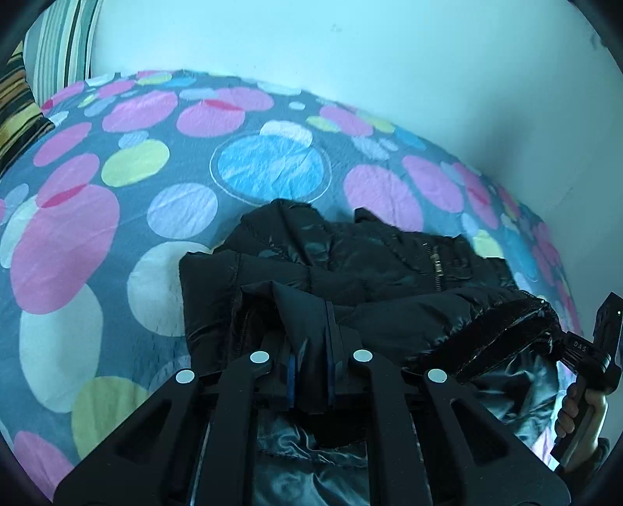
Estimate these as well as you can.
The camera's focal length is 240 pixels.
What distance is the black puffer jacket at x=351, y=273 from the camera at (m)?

0.198 metres

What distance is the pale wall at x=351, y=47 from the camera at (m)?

0.404 metres

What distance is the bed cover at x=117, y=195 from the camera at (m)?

0.199 metres

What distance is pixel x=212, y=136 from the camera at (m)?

0.301 metres

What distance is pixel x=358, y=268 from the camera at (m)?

0.203 metres

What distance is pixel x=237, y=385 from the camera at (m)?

0.061 metres

